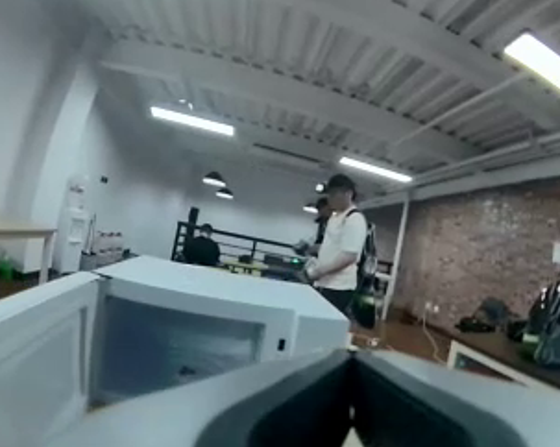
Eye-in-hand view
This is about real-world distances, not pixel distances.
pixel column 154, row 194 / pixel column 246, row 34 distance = 3.59 m
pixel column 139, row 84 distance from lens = 3.53 m
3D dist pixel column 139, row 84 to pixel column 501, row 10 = 4.14 m
